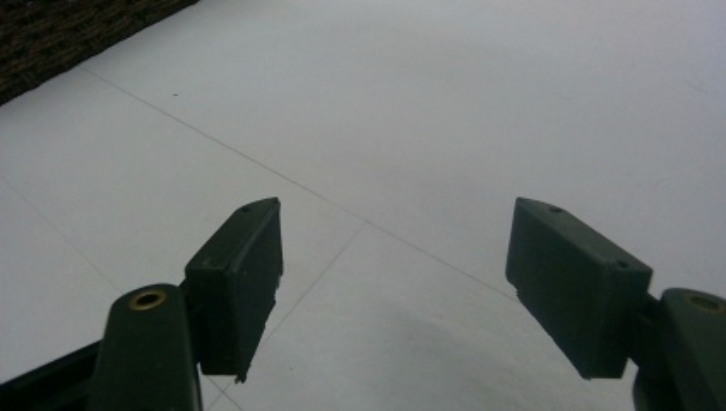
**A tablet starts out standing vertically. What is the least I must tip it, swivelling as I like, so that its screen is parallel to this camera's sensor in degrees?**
52

